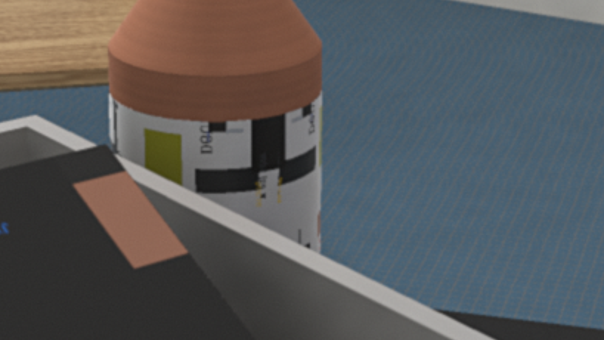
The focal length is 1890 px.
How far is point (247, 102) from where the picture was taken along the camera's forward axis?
537mm

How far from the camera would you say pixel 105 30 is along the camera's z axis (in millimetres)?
2312

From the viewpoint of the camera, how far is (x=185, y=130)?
21.22 inches

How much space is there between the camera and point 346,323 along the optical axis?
0.45 meters

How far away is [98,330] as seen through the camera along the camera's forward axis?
42.0cm

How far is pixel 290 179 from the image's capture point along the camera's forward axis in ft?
1.81

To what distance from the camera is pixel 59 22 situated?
2.34m

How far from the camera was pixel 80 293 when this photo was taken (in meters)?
0.43
